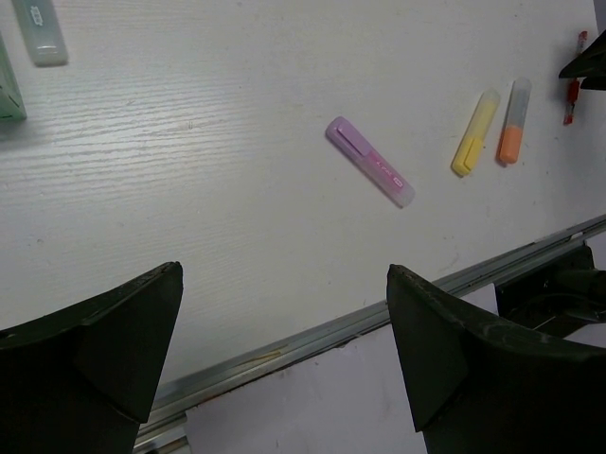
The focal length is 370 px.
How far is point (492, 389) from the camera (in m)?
0.068
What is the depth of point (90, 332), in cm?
8.5
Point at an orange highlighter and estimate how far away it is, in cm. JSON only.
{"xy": [521, 92], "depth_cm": 47.4}
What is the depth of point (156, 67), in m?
0.298
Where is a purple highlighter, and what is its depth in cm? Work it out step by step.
Location: (342, 132)
Edge pixels: (362, 170), (379, 154)
Apparent span = √((379 − 362)² + (170 − 154)²) = 23 px
True span ≈ 2.3 cm
Depth = focal length × true span ÷ apparent span = 370 × 2.3 ÷ 23 = 37.0 cm
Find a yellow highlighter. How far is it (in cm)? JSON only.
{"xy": [470, 148], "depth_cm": 42.7}
